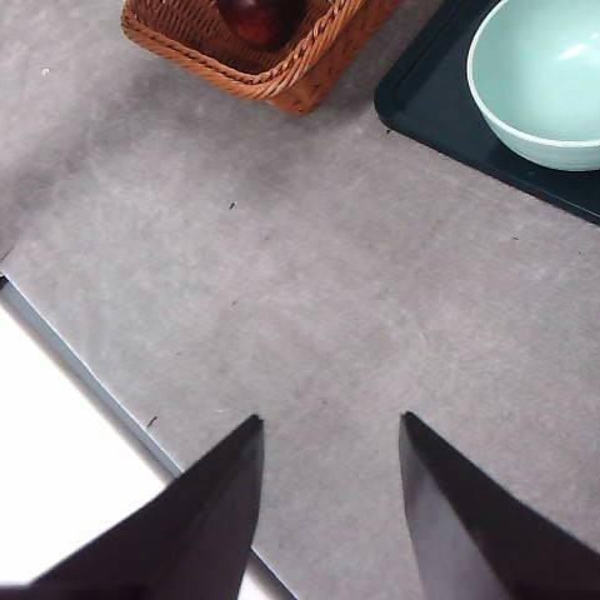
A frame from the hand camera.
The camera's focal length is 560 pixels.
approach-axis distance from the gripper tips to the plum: 35.0 centimetres
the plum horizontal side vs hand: left
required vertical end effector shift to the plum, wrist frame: 11.2 centimetres up
